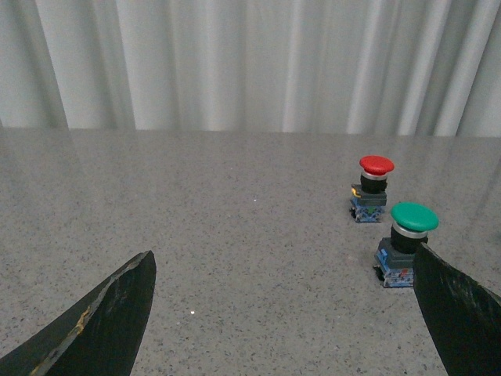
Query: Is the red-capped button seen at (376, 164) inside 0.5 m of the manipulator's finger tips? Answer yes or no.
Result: yes
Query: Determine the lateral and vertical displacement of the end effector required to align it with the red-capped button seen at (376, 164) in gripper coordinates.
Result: right 0.135 m / down 0.084 m
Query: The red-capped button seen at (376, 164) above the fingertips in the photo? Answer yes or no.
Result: yes
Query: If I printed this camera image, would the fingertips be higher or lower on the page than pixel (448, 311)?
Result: higher
